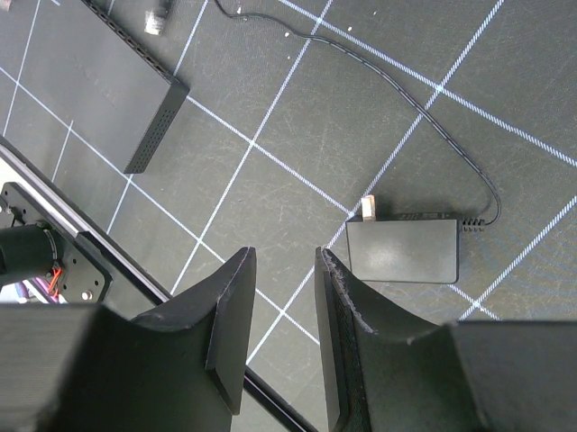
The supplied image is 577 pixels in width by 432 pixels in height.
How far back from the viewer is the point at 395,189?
0.260 m

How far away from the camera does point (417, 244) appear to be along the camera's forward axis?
230 millimetres

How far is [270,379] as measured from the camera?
1.073 feet

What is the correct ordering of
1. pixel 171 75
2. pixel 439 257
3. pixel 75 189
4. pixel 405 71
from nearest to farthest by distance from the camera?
pixel 439 257 → pixel 405 71 → pixel 171 75 → pixel 75 189

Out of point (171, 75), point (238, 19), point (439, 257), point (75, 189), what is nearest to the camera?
point (439, 257)

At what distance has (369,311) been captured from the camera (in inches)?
3.25

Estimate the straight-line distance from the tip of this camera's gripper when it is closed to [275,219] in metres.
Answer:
0.154

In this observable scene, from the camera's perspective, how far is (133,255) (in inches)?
14.76

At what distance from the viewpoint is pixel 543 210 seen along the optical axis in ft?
0.738

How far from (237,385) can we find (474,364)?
8.9 cm

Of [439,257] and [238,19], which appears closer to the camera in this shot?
[439,257]

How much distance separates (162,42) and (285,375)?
1.076 feet

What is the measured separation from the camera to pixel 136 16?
0.335 meters

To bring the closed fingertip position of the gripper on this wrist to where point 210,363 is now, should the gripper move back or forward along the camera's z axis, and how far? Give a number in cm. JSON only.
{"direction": "back", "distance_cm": 8.0}

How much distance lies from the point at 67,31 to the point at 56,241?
0.224 m

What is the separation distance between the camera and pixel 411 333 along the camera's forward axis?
4.0 centimetres

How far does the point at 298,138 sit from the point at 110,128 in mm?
187

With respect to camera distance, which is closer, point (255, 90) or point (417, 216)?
point (417, 216)

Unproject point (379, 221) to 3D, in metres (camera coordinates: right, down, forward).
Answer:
(0.060, 0.004, 0.239)

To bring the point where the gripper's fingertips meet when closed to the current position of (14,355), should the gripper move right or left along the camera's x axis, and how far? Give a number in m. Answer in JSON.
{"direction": "left", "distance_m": 0.022}

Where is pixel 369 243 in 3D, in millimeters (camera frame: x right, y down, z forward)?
(55, 19, 243)

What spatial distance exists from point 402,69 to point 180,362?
0.252 m

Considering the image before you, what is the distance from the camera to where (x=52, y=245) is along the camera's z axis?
0.398m

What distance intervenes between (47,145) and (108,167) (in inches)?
4.03

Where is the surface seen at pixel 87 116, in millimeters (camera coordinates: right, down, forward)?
(-201, -99, 348)

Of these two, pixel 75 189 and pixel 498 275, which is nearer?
pixel 498 275

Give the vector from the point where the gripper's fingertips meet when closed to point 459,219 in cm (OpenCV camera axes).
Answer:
(11.6, -1.6, 8.6)
